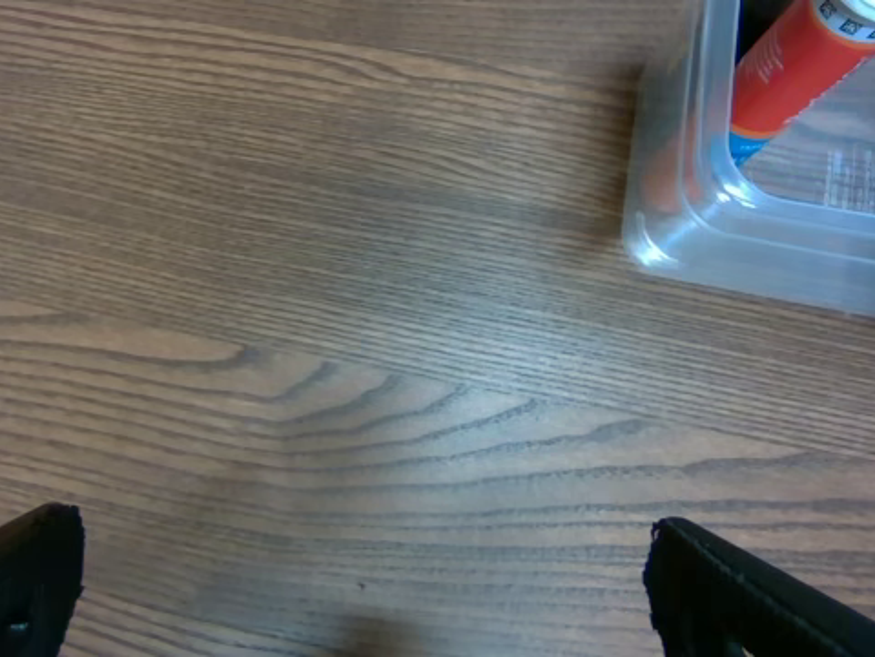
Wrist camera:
fingertips—the container at pixel (788, 229) distance? Measure in cm. 17.7 cm
